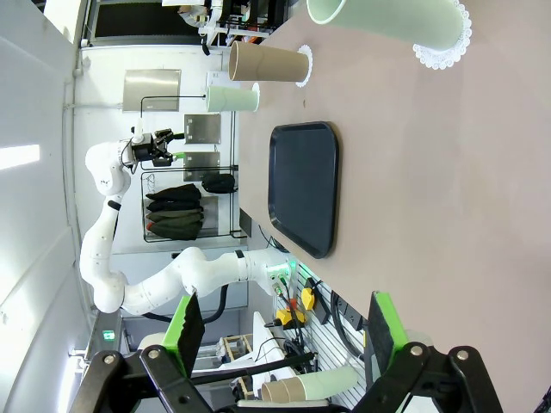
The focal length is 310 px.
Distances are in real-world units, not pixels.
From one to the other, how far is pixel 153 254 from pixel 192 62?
109.24 inches

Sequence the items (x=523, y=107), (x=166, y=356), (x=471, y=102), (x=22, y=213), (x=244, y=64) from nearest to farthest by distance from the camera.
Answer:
1. (x=166, y=356)
2. (x=523, y=107)
3. (x=471, y=102)
4. (x=244, y=64)
5. (x=22, y=213)

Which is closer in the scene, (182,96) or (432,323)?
(432,323)

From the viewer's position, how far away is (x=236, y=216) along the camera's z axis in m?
4.723

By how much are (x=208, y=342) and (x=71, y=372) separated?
8.380ft

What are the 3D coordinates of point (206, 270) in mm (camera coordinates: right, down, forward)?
(-228, 170, 984)

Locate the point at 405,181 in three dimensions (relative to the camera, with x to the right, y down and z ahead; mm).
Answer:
(168, -48, 384)

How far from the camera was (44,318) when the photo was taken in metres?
2.483

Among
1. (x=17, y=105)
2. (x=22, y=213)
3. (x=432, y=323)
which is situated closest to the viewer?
(x=432, y=323)

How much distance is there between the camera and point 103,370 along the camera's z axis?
0.300 feet

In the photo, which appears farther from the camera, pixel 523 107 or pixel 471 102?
pixel 471 102

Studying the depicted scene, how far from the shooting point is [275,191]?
842 millimetres

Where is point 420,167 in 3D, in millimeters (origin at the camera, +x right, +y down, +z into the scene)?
(178, -63, 355)

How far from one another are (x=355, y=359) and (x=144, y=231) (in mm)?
4108

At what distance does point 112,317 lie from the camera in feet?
14.455

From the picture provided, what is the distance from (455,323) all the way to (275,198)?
23.81 inches

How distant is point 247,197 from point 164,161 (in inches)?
12.91

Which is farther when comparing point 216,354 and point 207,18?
point 216,354

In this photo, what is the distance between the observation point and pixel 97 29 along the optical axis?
11.273 ft

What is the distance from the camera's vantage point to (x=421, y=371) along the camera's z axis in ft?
0.280

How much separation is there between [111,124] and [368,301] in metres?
4.371

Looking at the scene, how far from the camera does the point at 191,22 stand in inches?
127.76

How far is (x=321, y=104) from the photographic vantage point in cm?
57.4
